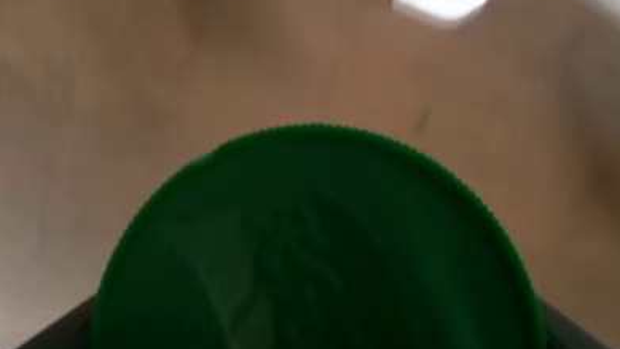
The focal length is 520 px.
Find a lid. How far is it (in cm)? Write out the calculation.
Location: (316, 295)
Opposite edges: (105, 273), (523, 272)
Span in the image = sqrt((523 - 105)^2 + (273 - 272)^2) = 418 px
Real span: about 6.2 cm
Distance = focal length * real span / span in the image = 520 * 6.2 / 418 = 7.7 cm
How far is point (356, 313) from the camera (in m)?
0.076
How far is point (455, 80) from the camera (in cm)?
55.9
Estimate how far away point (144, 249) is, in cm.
7.7
